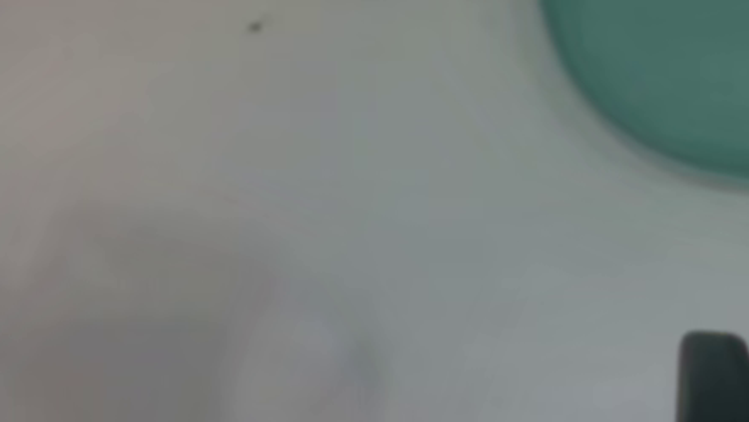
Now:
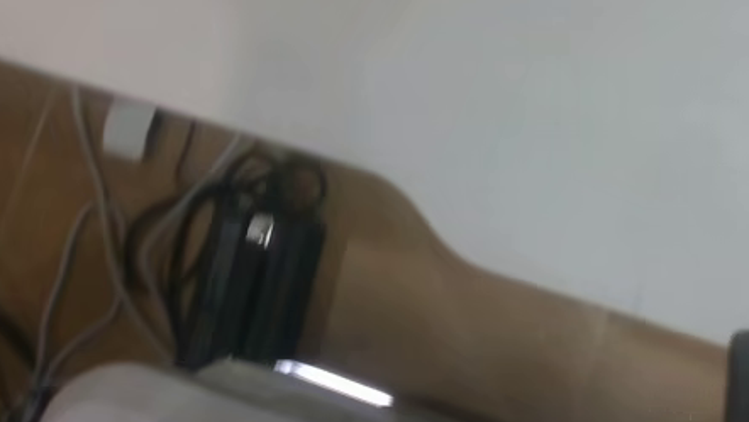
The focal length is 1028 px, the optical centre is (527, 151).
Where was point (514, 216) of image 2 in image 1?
out of view
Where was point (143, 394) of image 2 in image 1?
out of view
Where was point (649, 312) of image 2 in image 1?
out of view
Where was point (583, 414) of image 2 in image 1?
out of view
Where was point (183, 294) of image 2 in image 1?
out of view
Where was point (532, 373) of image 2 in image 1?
out of view
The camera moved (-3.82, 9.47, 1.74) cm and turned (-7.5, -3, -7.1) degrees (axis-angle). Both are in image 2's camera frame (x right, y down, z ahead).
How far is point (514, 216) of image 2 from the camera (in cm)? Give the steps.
Same point in image 1: out of view, so can't triangulate
Depth ≈ 42.2 cm
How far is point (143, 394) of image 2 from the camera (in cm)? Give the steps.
Same point in image 1: out of view, so can't triangulate
Depth ≈ 71.5 cm
